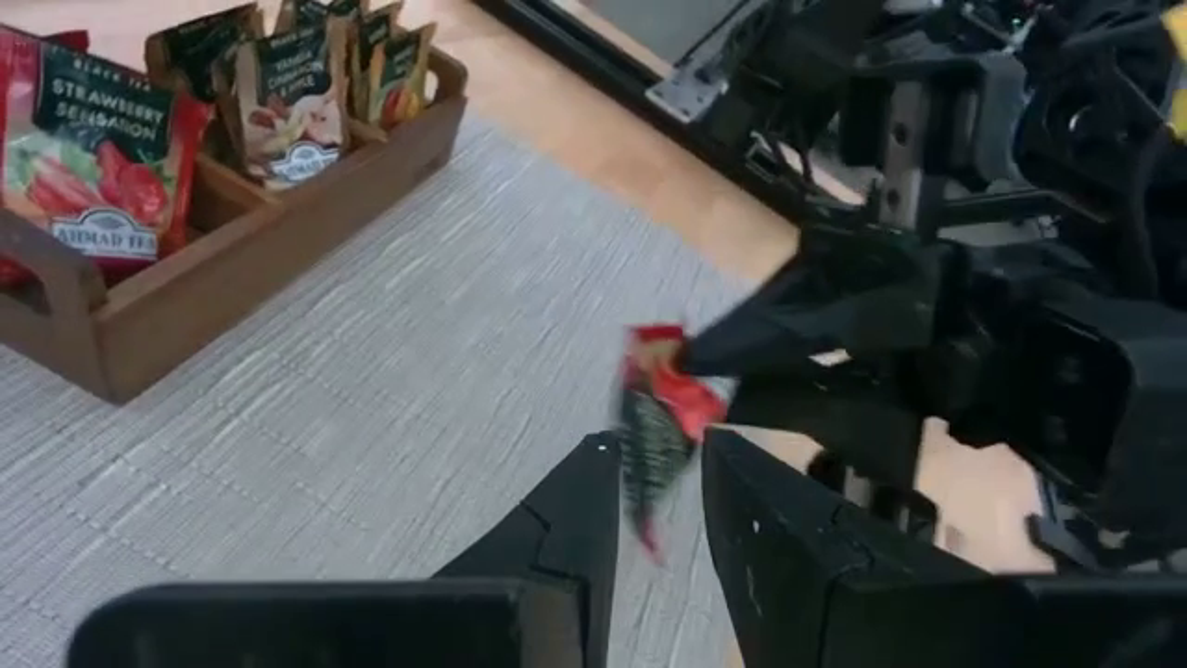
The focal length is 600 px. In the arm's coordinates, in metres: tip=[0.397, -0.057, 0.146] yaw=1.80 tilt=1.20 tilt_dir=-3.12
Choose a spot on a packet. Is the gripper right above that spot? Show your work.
Packet: pixel (653, 418)
Spot straight below the gripper: below the image
Gap right in the image ≈ 0.025 m
Gap up in the image ≈ 0.040 m
Image right, in the arm's axes = (cos(yaw), sin(yaw)) = (cos(1.80), sin(1.80)) = (-0.227, 0.974)
Image up, in the arm's axes = (-sin(yaw), cos(yaw)) = (-0.974, -0.227)
Move = gap right × image right + gap up × image up = 0.025 × (-0.227, 0.974) + 0.040 × (-0.974, -0.227) = (-0.045, 0.015) m
New position = tip + move = (0.397, -0.057) + (-0.045, 0.015) = (0.352, -0.042) m
Distance to move = √((-0.045)² + 0.015²) = 0.047 m
Lined up (within 0.02 m)? 0.047 ≥ 0.02, so no
